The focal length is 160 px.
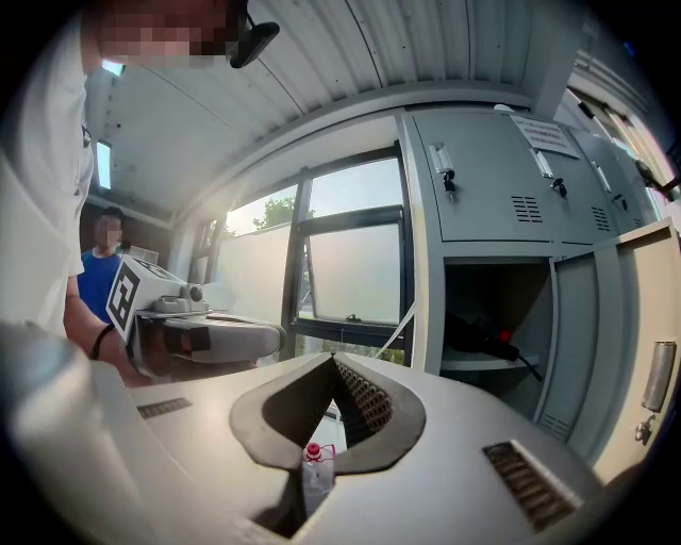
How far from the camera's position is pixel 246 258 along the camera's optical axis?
1.735m

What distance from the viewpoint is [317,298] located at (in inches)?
52.95

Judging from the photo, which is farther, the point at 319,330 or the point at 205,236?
the point at 205,236

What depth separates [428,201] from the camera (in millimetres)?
309

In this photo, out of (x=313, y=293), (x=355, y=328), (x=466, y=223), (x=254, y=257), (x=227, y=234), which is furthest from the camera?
(x=227, y=234)

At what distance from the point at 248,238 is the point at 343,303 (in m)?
1.418

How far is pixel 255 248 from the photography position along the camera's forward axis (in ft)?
5.535

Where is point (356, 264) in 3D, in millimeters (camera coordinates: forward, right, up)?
(1241, 135, 52)

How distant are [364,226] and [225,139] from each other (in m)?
1.861

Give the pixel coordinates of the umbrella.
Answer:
[484, 339]

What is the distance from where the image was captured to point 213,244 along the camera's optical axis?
7.030 feet

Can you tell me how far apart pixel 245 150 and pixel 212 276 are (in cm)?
179.7

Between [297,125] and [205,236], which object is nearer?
[297,125]

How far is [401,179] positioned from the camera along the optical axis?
109.1 cm

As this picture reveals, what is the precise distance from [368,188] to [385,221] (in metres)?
0.372

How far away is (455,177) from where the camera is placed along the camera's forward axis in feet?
0.947

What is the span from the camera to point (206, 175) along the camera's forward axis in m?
1.733

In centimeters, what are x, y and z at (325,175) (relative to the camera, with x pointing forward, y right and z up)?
(151.0, -15.0, 99.1)
